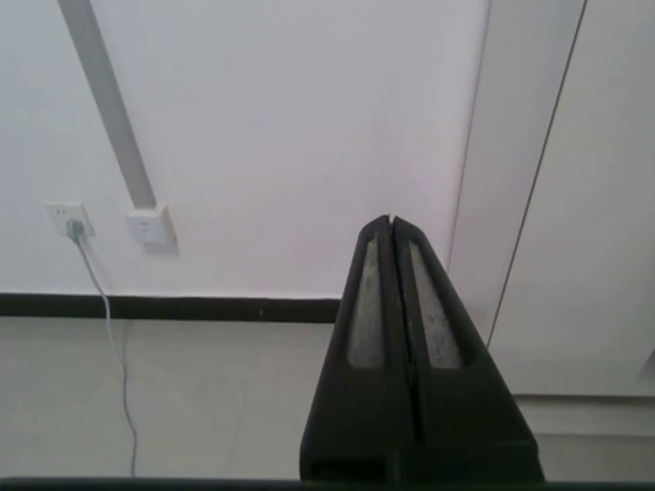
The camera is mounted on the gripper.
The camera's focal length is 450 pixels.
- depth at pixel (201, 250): 98.4 centimetres.
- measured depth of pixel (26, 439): 91.1 centimetres.
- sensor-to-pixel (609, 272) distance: 59.8 centimetres.
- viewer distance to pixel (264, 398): 95.1 centimetres.
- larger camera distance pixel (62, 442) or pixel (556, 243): Pixel (62, 442).
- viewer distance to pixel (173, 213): 92.9 centimetres.
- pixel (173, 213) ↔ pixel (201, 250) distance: 10.2 centimetres.
